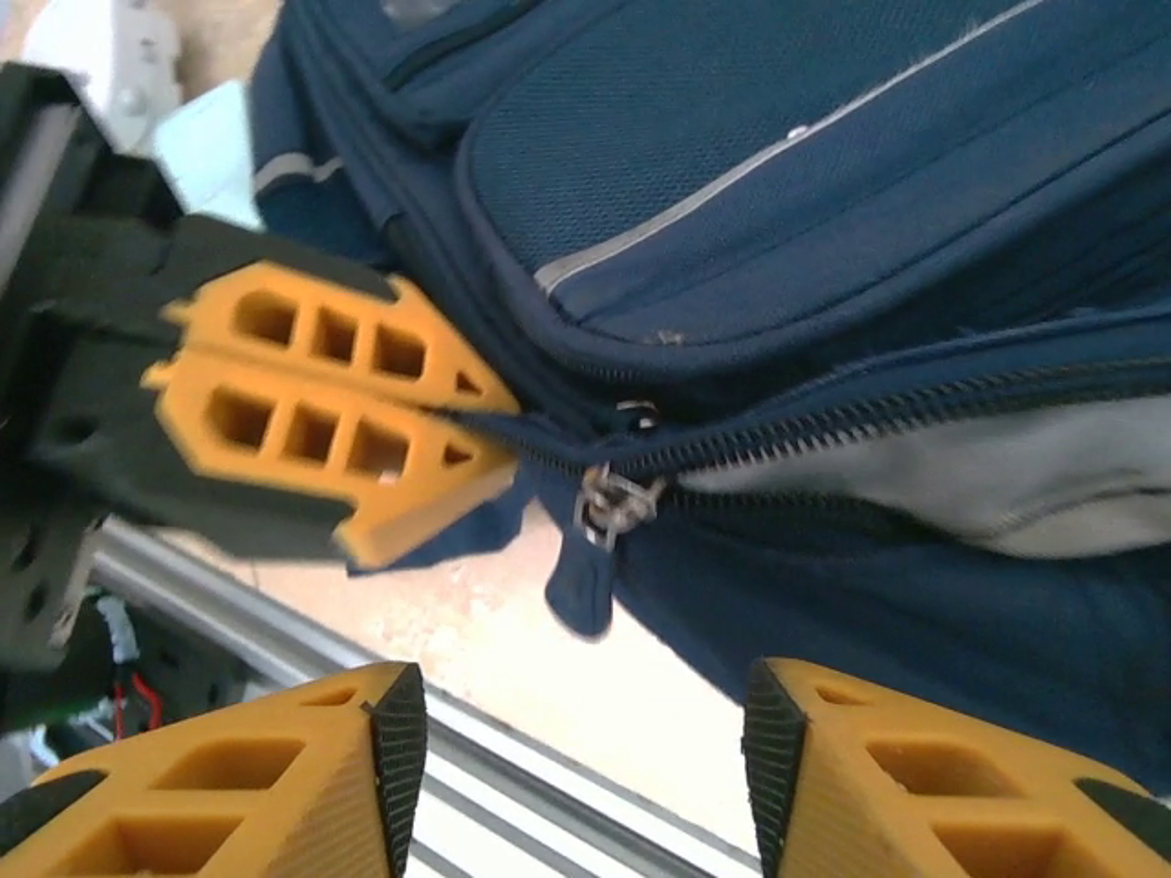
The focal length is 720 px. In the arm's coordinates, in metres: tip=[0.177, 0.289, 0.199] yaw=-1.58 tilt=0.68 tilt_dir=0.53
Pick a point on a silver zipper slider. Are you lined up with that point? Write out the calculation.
Silver zipper slider: pixel (615, 503)
Where the gripper would land if it went straight down: (785, 576)
Offset right in the picture ≈ -0.007 m
Offset up in the picture ≈ 0.025 m
Picture right, in the arm's axes = (cos(yaw), sin(yaw)) = (cos(-1.58), sin(-1.58)) = (-0.009, -1.000)
Picture up, in the arm's axes = (-sin(yaw), cos(yaw)) = (1.000, -0.009)
Move = offset right × picture right + offset up × picture up = -0.007 × (-0.009, -1.000) + 0.025 × (1.000, -0.009) = (0.025, 0.007) m
Target = tip + move = (0.177, 0.289) + (0.025, 0.007) = (0.202, 0.296) m
Distance to move = √(0.025² + 0.007²) = 0.026 m
Lined up (within 0.02 m)? 0.026 ≥ 0.02, so no
